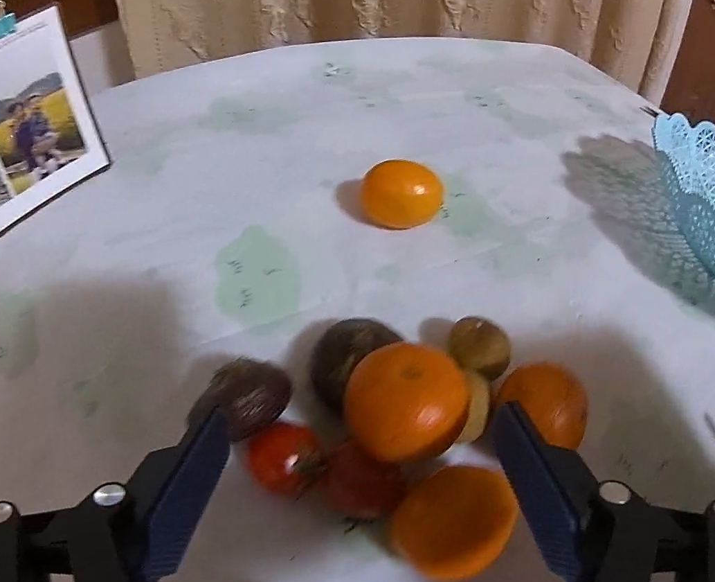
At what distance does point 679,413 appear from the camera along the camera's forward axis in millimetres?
156

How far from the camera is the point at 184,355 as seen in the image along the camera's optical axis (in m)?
0.178

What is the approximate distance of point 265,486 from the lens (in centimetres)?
13.2

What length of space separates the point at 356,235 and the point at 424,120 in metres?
0.146

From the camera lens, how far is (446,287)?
0.676 ft

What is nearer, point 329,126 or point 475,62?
point 329,126

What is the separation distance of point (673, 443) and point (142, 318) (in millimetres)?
262

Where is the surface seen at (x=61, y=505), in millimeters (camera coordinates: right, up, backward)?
(-122, -88, -127)

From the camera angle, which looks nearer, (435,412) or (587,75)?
(435,412)

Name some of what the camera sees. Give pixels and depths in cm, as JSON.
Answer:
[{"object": "table", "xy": [297, 129], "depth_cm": 30.4}]

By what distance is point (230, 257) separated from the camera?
0.713ft

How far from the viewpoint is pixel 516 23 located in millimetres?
685

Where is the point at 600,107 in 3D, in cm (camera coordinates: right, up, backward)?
(26.0, 19.7, -37.2)

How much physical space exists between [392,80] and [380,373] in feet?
1.091

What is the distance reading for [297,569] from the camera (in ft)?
0.403

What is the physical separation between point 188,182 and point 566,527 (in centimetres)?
27.5

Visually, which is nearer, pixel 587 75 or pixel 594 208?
pixel 594 208

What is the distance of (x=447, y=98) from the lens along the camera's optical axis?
0.346m
